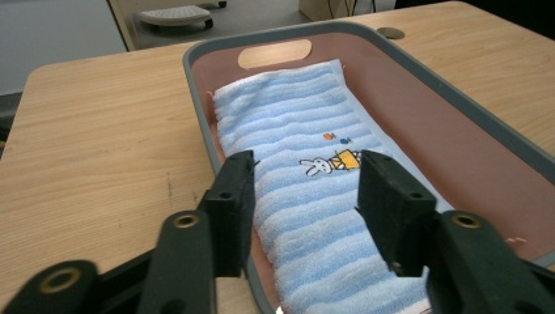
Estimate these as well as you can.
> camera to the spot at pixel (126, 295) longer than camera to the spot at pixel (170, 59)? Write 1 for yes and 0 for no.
0
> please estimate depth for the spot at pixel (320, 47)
31.2 cm
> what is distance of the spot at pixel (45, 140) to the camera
29.8 cm
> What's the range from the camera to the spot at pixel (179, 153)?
28.9 cm
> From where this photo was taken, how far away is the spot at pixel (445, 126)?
23.1 cm
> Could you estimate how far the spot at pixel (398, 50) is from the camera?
26.1 cm
